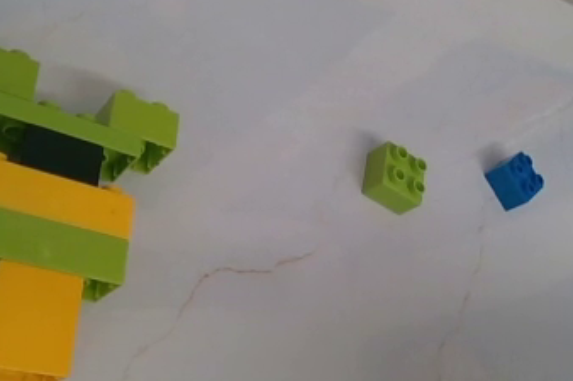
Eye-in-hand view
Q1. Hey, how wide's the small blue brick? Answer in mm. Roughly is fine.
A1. 32 mm.

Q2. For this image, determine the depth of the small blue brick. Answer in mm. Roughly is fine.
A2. 467 mm.

